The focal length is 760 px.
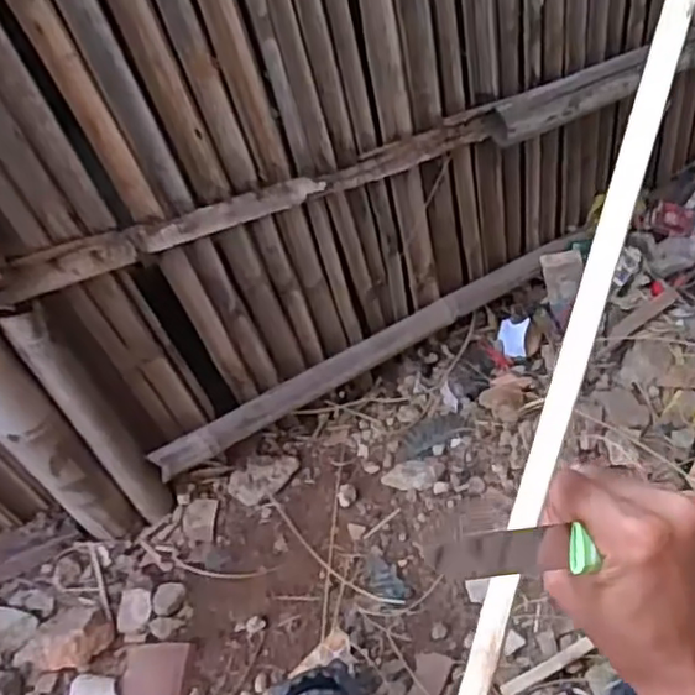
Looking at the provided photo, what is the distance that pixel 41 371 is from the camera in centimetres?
103.9

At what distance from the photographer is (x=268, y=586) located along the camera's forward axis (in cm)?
114.9

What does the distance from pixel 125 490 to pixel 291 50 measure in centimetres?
65.6

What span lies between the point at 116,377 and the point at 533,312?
2.265ft

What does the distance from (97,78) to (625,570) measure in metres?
0.803

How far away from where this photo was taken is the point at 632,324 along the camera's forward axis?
1306mm

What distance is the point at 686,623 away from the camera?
1.055ft

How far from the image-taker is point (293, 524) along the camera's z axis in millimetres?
1215

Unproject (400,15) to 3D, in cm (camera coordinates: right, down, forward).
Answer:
(8.2, -41.5, 103.1)

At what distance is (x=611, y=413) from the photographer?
1.177 meters

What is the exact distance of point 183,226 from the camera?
1041 millimetres

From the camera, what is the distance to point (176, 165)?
3.303 ft

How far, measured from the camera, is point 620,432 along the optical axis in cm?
114.5

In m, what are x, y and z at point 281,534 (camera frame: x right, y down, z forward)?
(-0.089, 0.295, 1.207)

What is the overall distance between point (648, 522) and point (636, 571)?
2.3 cm

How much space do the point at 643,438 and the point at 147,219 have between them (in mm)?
759

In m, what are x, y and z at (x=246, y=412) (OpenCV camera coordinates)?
(-0.137, 0.108, 1.229)

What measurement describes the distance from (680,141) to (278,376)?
3.034 ft
